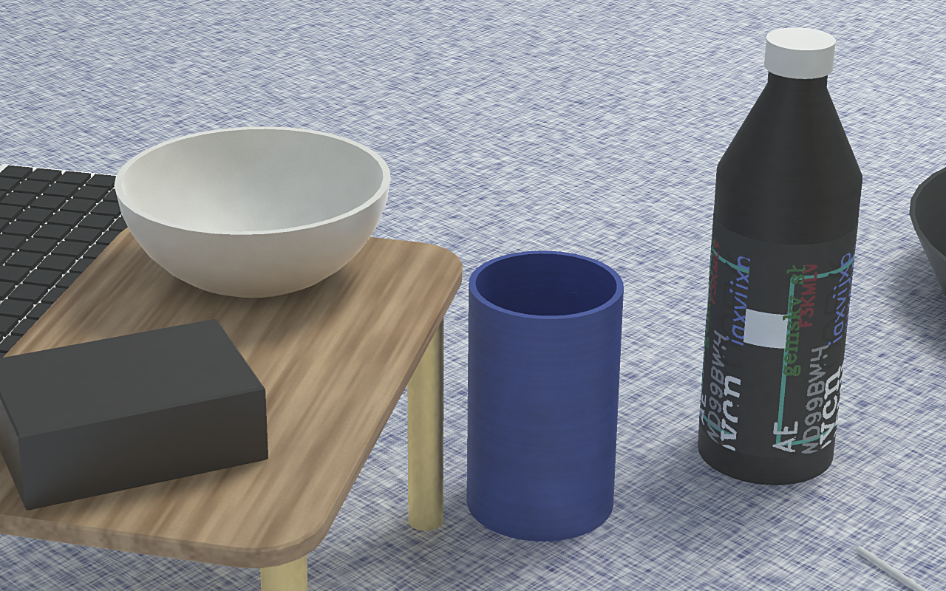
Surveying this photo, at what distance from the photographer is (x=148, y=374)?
27.20 inches

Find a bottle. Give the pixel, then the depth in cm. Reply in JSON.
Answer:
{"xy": [780, 275], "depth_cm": 87.7}

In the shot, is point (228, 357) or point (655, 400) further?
point (655, 400)

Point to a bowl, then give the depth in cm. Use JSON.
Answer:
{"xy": [253, 199], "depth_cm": 86.3}

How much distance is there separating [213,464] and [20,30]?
0.885 meters

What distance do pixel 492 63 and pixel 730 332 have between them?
57.8 cm

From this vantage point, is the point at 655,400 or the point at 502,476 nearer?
the point at 502,476

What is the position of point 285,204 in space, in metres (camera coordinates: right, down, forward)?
(-0.082, -0.040, 0.862)

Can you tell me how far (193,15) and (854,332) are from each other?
0.673 m

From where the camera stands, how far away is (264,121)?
133.3 centimetres

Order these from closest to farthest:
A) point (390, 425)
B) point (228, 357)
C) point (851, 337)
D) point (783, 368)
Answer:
point (228, 357) < point (783, 368) < point (390, 425) < point (851, 337)

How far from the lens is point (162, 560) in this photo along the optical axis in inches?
34.08

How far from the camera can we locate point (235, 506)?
0.670m

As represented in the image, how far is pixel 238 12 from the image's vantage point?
153.9 cm

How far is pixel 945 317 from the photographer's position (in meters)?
1.082

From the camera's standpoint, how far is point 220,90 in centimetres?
138.5

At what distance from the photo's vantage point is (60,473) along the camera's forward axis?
2.181 feet

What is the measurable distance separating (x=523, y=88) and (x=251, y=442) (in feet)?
2.427

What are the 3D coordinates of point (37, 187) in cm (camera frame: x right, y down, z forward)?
(-26.2, -6.5, 118.8)
